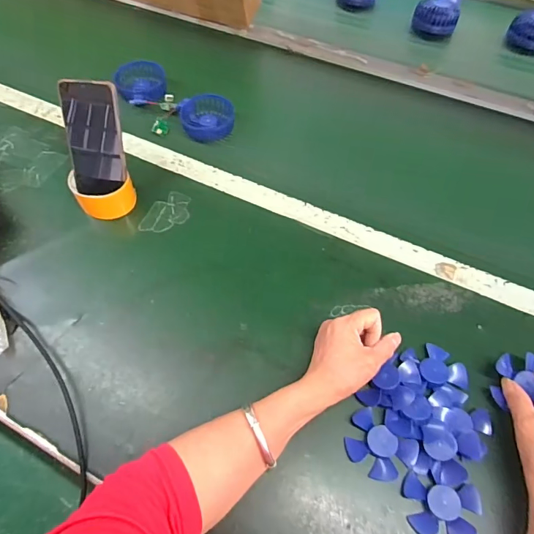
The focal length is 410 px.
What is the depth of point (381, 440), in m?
0.428
